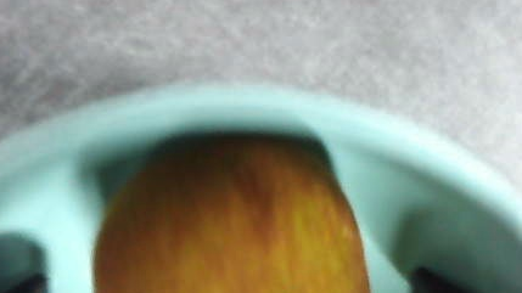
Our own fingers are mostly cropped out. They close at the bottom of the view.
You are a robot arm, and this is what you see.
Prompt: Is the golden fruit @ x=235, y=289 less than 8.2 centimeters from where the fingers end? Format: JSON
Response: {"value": true}

